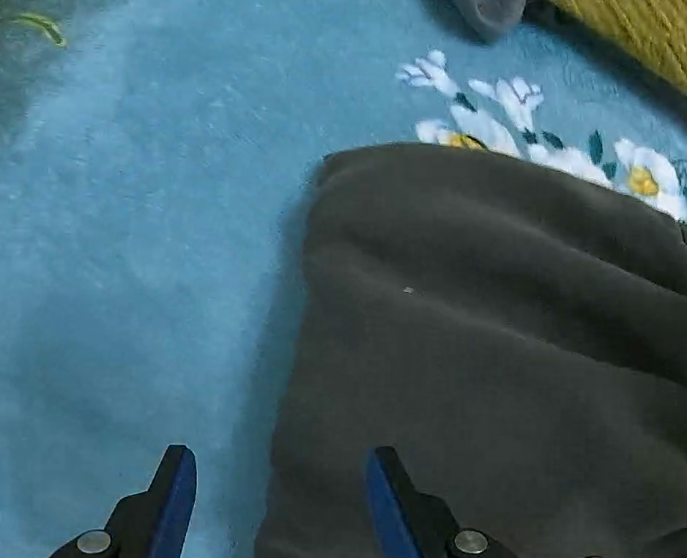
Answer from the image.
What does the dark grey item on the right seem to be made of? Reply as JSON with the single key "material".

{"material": "fabric"}

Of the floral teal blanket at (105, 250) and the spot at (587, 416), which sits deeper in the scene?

floral teal blanket at (105, 250)

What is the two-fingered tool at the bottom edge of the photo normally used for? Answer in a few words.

Gripping and picking things up

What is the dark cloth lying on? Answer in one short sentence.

It is lying on a soft blue blanket with a white flower pattern.

